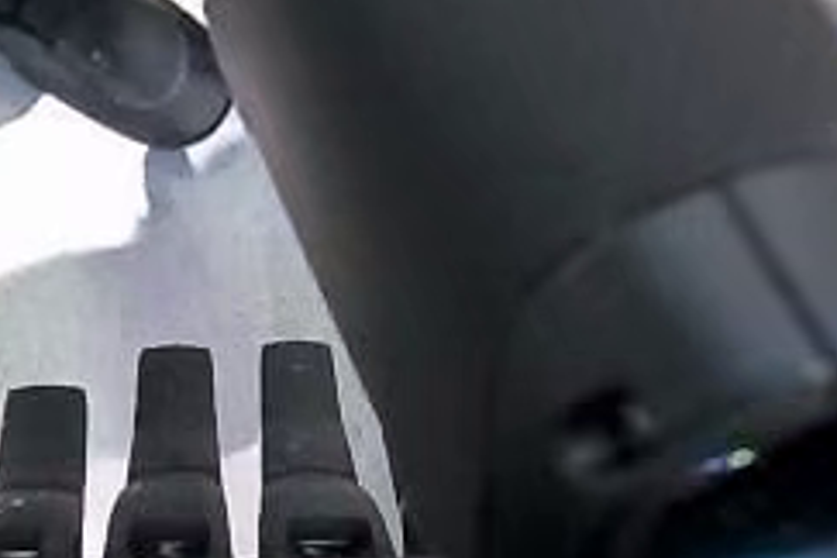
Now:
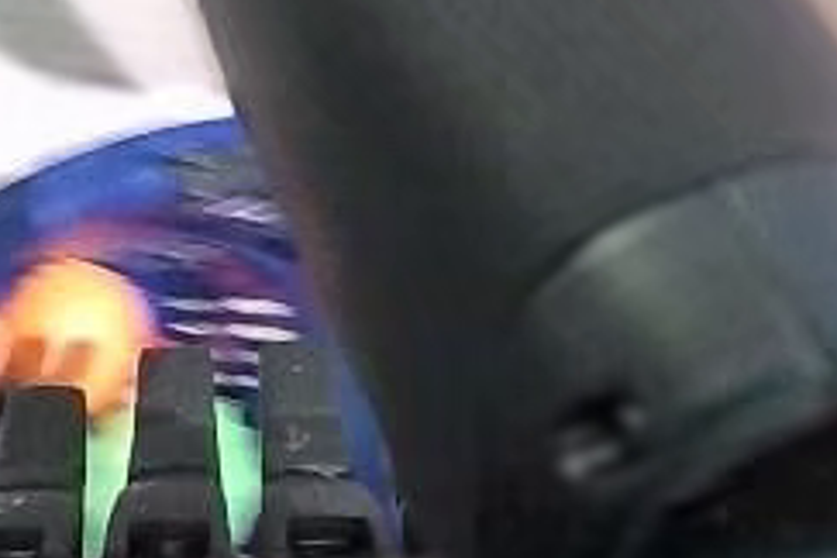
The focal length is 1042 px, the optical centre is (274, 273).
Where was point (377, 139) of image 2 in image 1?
on the gripper
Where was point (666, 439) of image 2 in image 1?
on the gripper
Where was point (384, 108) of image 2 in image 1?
on the gripper
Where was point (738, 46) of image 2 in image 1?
on the gripper
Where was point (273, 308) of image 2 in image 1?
out of view
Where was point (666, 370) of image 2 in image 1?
on the gripper
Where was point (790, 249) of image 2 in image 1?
on the gripper
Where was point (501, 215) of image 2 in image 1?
on the gripper
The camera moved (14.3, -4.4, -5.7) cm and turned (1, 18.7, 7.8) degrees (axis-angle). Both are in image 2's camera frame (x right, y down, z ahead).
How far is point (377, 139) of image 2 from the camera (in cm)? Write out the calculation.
Match in image 1: it moves with the camera, so can't triangulate
Depth by eye: about 6.4 cm
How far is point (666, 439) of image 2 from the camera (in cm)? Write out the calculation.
Match in image 1: it moves with the camera, so can't triangulate
Depth by eye: about 5.1 cm
